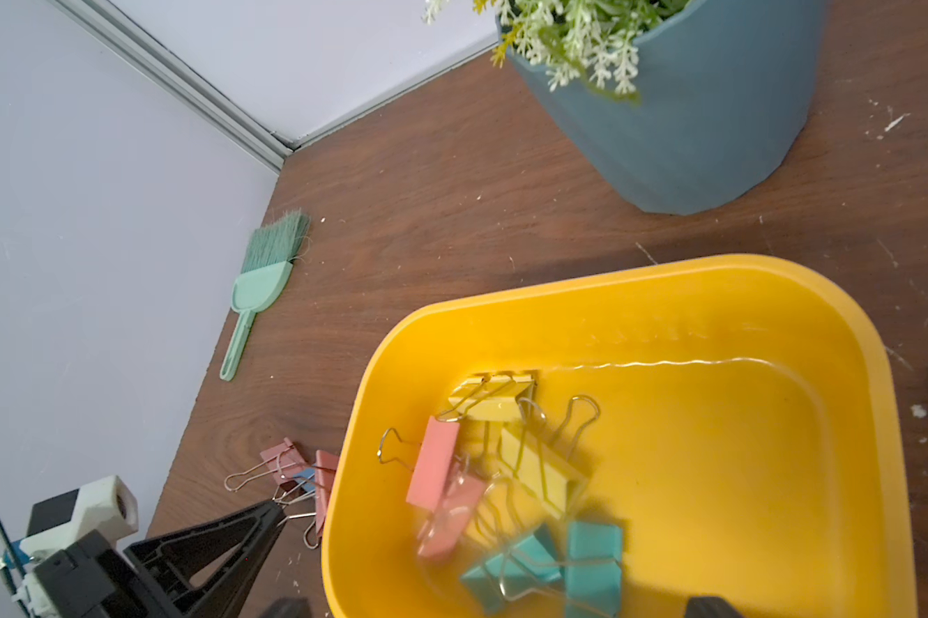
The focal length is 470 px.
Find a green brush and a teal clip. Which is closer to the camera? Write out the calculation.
Green brush: pixel (277, 241), depth ≈ 58.9 cm
Teal clip: pixel (592, 572), depth ≈ 21.9 cm
Depths: 21.9 < 58.9
Answer: teal clip
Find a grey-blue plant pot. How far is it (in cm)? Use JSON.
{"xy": [686, 148], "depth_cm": 21.0}
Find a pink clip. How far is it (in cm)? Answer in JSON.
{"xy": [439, 435], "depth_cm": 29.5}
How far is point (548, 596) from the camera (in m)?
0.24
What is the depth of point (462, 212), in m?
0.40
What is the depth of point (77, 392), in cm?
51.8
